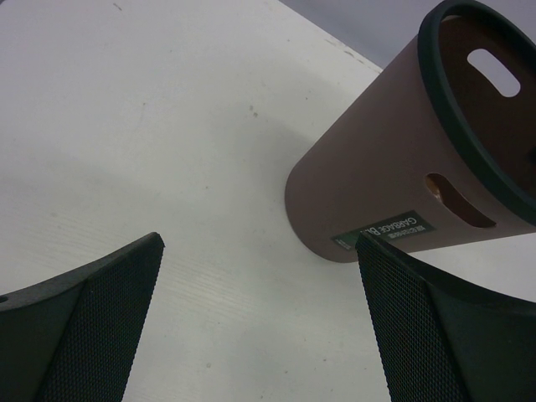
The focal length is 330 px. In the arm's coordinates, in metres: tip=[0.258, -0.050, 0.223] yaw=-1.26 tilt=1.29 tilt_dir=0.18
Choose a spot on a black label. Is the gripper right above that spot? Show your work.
Black label: pixel (404, 225)
Where the gripper would land: (179, 307)
Gap right in the picture ≈ 0.152 m
Gap up in the picture ≈ 0.054 m
Picture right, in the arm's axes = (cos(yaw), sin(yaw)) = (cos(-1.26), sin(-1.26)) = (0.306, -0.952)
Picture up, in the arm's axes = (-sin(yaw), cos(yaw)) = (0.952, 0.306)
Move = gap right * picture right + gap up * picture up = 0.152 * (0.306, -0.952) + 0.054 * (0.952, 0.306) = (0.098, -0.128) m
Target = tip + move = (0.258, -0.050) + (0.098, -0.128) = (0.356, -0.178) m
Length of the move = sqrt(0.098^2 + (-0.128)^2) = 0.161 m
Lined up (within 0.02 m)? 0.161 >= 0.02, so no
